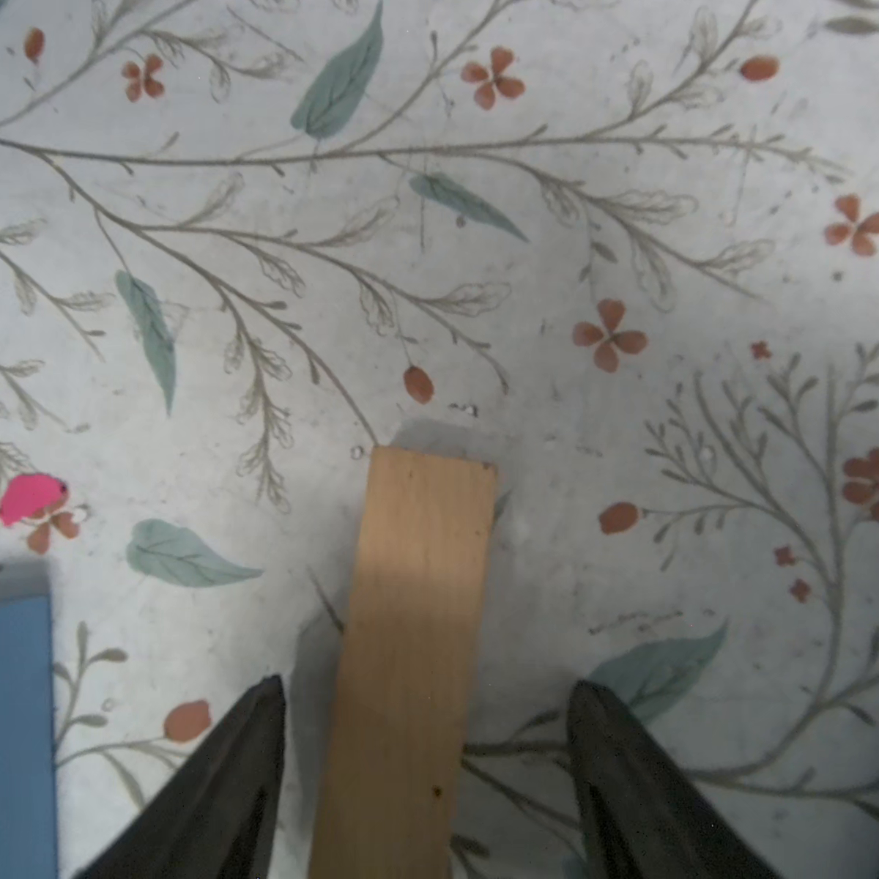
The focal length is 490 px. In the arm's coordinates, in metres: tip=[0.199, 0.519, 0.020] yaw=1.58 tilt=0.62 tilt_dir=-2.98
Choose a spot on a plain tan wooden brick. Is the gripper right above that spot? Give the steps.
Plain tan wooden brick: at (412, 595)
Spot straight below the gripper: (435, 712)
Error right in the picture ≈ -0.003 m
Error up in the picture ≈ 0.022 m
Picture right, in the arm's axes = (cos(yaw), sin(yaw)) = (cos(1.58), sin(1.58)) = (-0.009, 1.000)
Picture up, in the arm's axes = (-sin(yaw), cos(yaw)) = (-1.000, -0.009)
Move = error right · picture right + error up · picture up = -0.003 · (-0.009, 1.000) + 0.022 · (-1.000, -0.009) = (-0.022, -0.003) m
Goal = tip + move = (0.199, 0.519) + (-0.022, -0.003) = (0.177, 0.516) m
Distance to move = √((-0.022)² + (-0.003)²) = 0.022 m
Lined up (within 0.02 m)? 0.022 ≥ 0.02, so no
